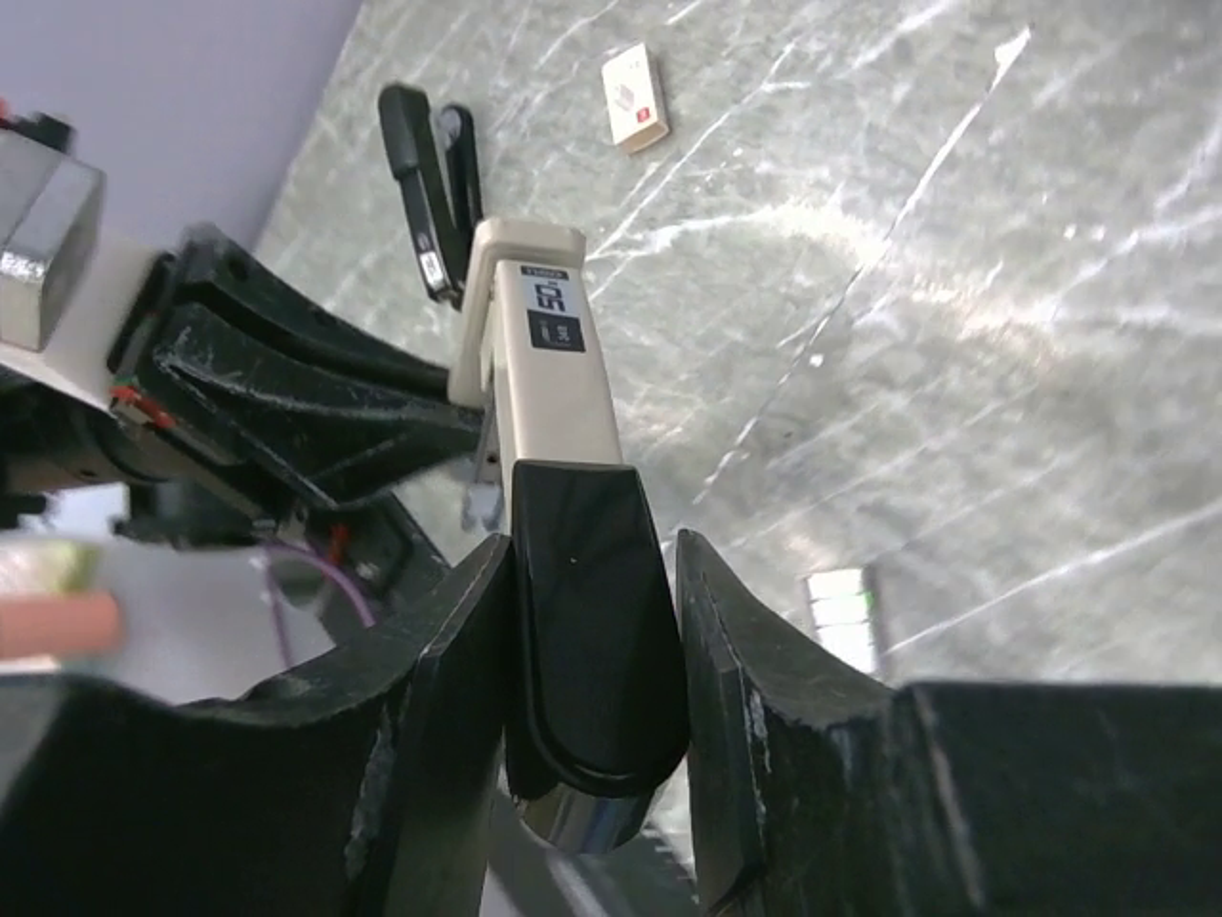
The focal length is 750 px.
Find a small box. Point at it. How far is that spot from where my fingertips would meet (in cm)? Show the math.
Where the fingertips would meet: pixel (598, 547), depth ≈ 14.9 cm
Small box: pixel (631, 75), depth ≈ 43.8 cm
Forward = object depth - fingertip depth = 43.8 - 14.9 = 28.9 cm
Right of the fingertips ≈ 0.9 cm
Down from the fingertips ≈ -24.0 cm
Straight-line distance = √(forward² + right² + down²) = √(28.9² + 0.9² + (-24.0)²) = 37.6 cm
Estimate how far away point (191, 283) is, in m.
0.239
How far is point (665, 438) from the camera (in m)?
0.427
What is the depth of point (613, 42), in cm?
46.6
